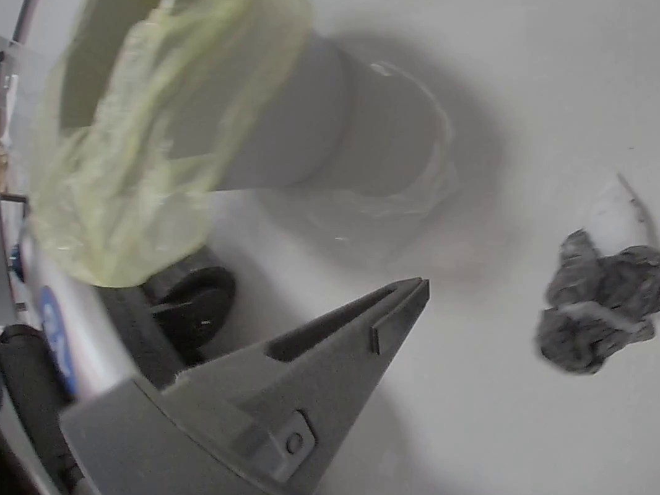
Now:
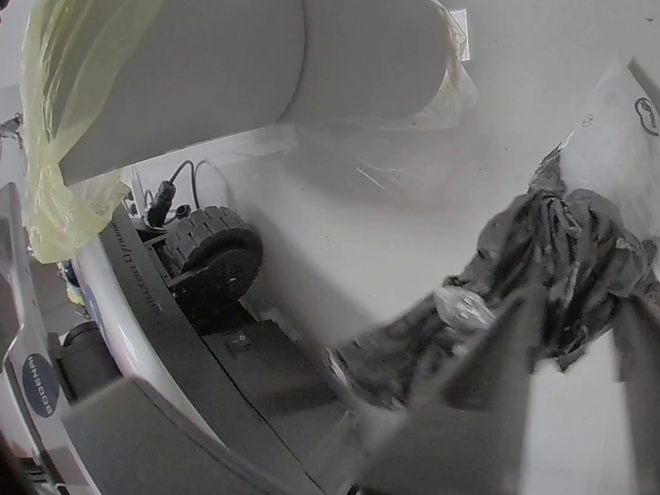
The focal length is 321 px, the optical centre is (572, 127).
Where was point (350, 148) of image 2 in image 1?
[372, 224]
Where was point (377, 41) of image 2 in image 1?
[422, 140]
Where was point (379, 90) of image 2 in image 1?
[415, 181]
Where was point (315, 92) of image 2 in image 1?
[344, 166]
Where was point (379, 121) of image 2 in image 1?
[410, 206]
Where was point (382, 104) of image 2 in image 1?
[416, 193]
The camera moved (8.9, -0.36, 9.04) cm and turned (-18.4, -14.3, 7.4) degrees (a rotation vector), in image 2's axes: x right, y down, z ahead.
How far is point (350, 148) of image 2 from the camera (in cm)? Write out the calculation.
Same point in image 1: (372, 224)
Lens distortion: too large to triangulate
Depth by eye ≈ 26.4 cm
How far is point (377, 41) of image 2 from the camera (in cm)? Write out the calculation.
Same point in image 1: (422, 140)
Lens distortion: too large to triangulate
Depth by eye ≈ 24.5 cm
